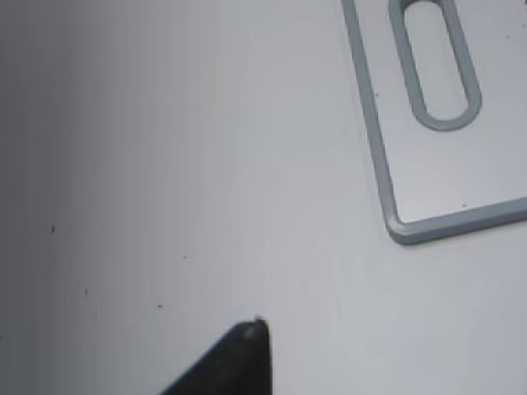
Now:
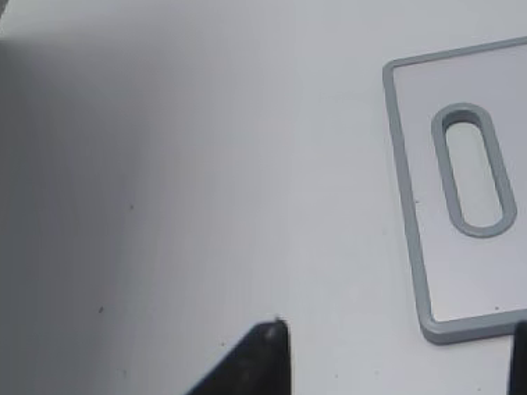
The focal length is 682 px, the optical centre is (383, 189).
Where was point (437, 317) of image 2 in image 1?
[403, 219]
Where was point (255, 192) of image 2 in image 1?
[201, 91]
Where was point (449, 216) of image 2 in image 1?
[411, 108]
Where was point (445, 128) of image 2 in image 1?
[403, 8]
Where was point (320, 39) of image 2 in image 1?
out of view
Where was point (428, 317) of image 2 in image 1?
[395, 219]
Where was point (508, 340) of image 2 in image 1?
[476, 236]
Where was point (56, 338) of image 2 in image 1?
[6, 261]
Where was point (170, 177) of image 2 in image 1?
[107, 78]
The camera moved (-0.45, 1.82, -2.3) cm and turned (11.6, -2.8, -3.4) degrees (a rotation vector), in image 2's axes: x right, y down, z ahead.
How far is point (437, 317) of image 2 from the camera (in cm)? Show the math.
Same point in image 1: (403, 219)
Lens distortion: small
With the camera's turn undone = (403, 219) rotated by (-11.6, 2.8, 3.4) degrees = (432, 363)
Disparity in y = 363 - 317 = 46 px
Pixels from centre = 363 - 189 = 174 px
Depth = (focal length * move down - pixels from centre * move ahead) / disparity = (682 * 1.82 - 174 * (-2.3)) / 46 = (1241.24 - (-400.2)) / 46 = 1641.44 / 46 = 35.7 cm
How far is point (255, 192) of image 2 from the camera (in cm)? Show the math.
Same point in image 1: (201, 91)
Lens distortion: small
With the camera's turn undone = (201, 91) rotated by (-11.6, 2.8, 3.4) degrees = (240, 221)
Disparity in y = 221 - 192 = 29 px
Pixels from centre = 221 - 189 = 32 px
Depth = (focal length * move down - pixels from centre * move ahead) / disparity = (682 * 1.82 - 32 * (-2.3)) / 29 = (1241.24 - (-73.6)) / 29 = 1314.84 / 29 = 45.3 cm
